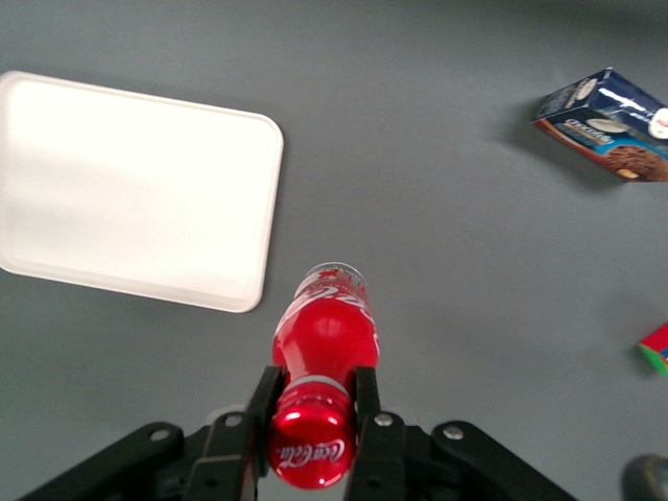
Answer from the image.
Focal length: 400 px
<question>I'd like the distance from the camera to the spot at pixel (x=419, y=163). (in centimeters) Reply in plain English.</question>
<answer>Around 53.2 centimeters.</answer>
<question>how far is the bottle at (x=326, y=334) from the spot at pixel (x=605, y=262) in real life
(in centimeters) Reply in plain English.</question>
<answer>About 53.2 centimeters apart.</answer>
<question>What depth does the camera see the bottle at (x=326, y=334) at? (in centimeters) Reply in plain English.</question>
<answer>I'd say 16.7 centimeters.</answer>
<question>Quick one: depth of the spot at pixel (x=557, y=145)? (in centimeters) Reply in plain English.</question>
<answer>About 52.5 centimeters.</answer>
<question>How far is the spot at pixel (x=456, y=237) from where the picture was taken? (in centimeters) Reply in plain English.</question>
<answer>I'd say 54.6 centimeters.</answer>
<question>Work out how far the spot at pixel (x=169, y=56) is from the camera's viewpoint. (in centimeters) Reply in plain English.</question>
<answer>About 51.7 centimeters from the camera.</answer>
